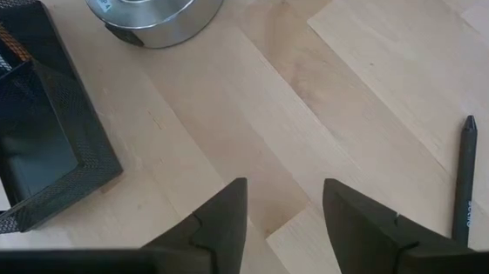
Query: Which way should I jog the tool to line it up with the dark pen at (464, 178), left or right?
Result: right
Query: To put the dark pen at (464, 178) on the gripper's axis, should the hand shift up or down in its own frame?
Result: down
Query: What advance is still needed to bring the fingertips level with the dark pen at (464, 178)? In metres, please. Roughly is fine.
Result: 0.08 metres
